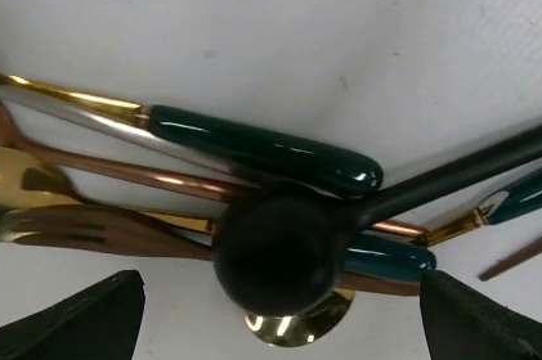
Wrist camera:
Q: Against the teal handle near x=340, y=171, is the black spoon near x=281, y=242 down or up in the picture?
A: Down
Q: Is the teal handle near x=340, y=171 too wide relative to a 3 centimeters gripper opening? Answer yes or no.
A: No
